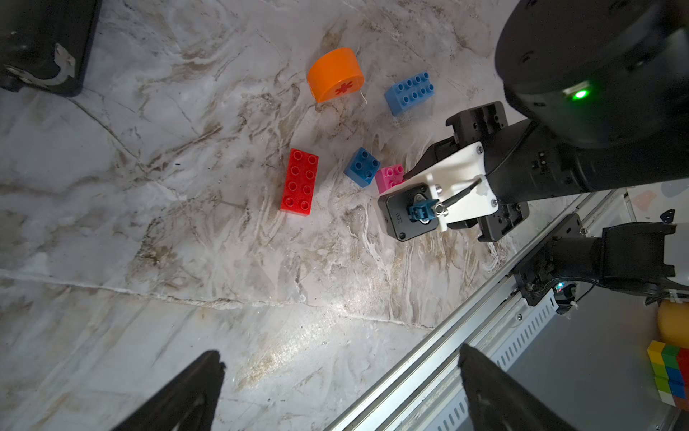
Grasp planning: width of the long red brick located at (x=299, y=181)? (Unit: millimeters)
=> Close to 31 mm.
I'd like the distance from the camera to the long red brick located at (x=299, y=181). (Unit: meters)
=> Maybe 0.261 m.
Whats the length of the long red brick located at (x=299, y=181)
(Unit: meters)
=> My estimate is 0.065 m.
